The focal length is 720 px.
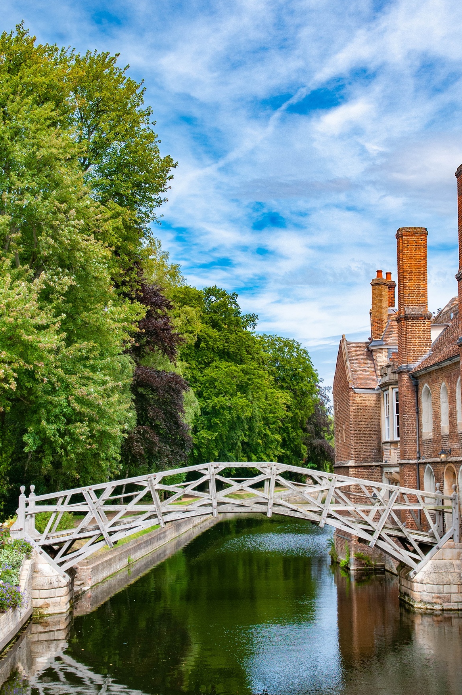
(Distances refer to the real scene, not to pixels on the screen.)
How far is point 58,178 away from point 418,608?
17009mm

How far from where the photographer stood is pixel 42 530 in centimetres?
2302

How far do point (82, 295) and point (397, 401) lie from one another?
12.1m

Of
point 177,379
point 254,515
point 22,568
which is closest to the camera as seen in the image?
point 22,568

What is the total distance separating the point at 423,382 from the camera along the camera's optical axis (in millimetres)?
24139

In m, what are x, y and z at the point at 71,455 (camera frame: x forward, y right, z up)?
(22.63, -4.98, -3.39)

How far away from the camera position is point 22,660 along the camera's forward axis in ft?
49.8

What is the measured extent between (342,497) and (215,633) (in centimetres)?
518

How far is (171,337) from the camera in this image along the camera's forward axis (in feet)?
116

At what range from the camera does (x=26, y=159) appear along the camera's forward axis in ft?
75.4

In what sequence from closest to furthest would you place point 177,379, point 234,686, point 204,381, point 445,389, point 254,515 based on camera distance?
point 234,686 → point 445,389 → point 177,379 → point 204,381 → point 254,515

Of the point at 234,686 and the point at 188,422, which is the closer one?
the point at 234,686

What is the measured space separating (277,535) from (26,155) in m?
29.9

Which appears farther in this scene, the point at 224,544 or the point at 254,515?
the point at 254,515

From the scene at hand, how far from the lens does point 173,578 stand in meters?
26.9

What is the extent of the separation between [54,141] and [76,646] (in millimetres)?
15064

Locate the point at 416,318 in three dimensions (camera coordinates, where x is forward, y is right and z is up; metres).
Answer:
(25.07, 6.45, 1.01)

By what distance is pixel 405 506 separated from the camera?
66.9 feet

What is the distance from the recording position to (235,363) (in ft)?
177

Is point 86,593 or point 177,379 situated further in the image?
point 177,379

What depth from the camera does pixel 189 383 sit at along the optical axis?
5134 cm

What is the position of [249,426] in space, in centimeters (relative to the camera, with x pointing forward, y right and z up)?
(5590, 141, -616)

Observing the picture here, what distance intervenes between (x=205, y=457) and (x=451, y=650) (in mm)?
35907
